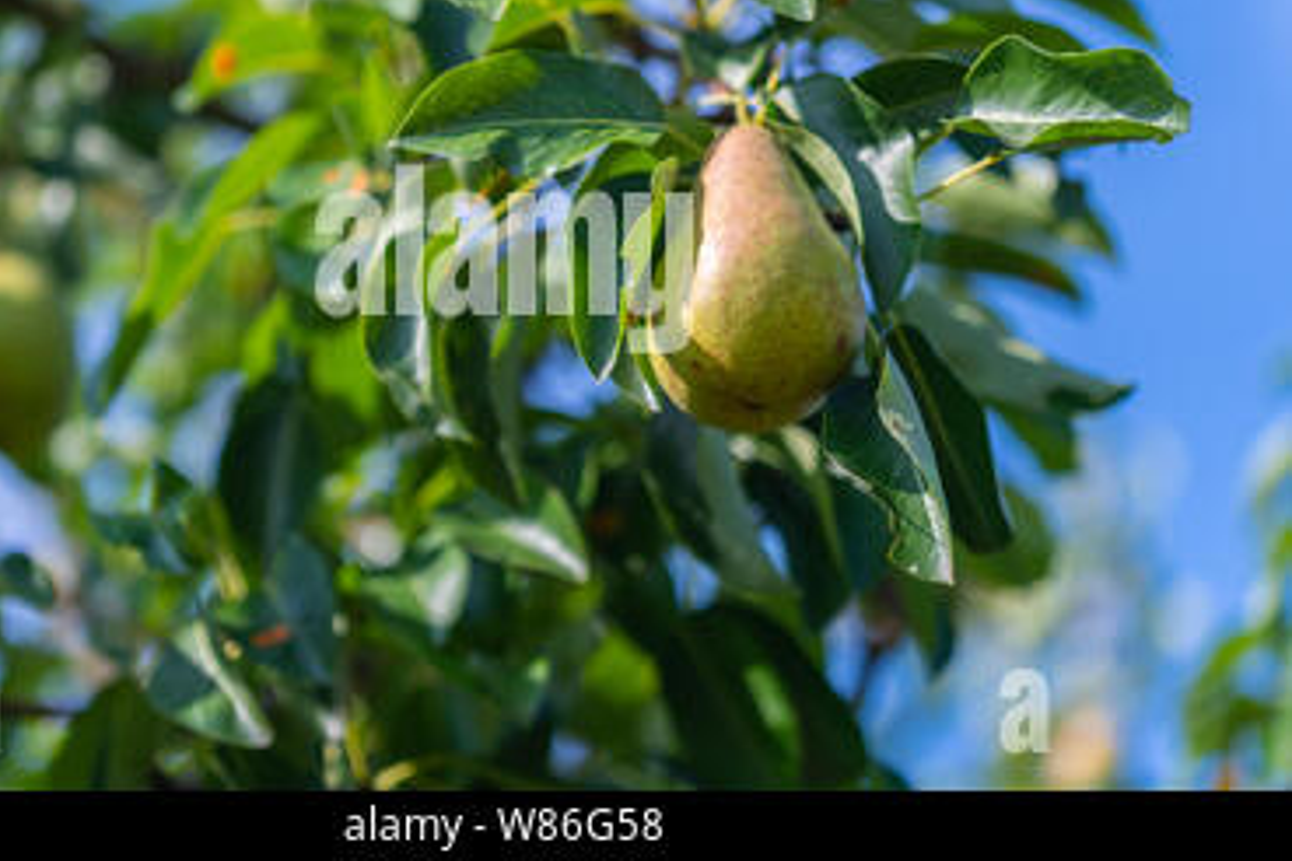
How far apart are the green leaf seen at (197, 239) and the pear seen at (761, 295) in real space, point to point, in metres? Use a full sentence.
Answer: The distance from the green leaf seen at (197, 239) to the pear seen at (761, 295) is 0.282 m.
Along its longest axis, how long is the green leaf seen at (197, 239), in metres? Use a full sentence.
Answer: The physical length of the green leaf seen at (197, 239) comes to roughly 0.112 m.
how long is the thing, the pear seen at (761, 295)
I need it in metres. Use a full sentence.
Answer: The longest visible dimension of the pear seen at (761, 295) is 0.076 m.
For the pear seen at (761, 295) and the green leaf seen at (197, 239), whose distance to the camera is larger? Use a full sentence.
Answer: Between the pear seen at (761, 295) and the green leaf seen at (197, 239), the more distant from the lens is the green leaf.
